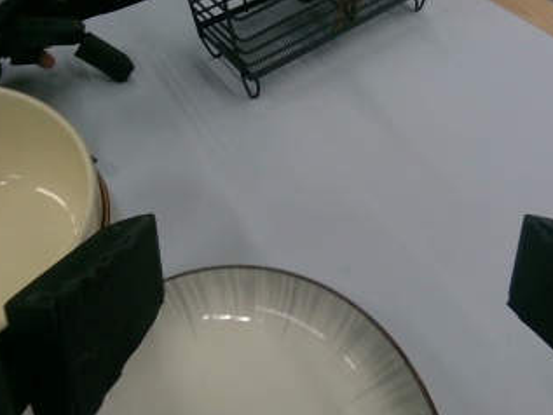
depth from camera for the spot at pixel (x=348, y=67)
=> 12.6 inches.
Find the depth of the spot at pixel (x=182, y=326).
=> 7.8 inches.
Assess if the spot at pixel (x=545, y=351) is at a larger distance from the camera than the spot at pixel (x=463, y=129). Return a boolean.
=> False
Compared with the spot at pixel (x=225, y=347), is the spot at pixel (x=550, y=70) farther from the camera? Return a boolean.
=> True
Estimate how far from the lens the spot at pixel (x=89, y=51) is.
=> 12.0 inches.
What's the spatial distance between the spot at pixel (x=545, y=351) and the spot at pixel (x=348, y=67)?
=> 9.8 inches.
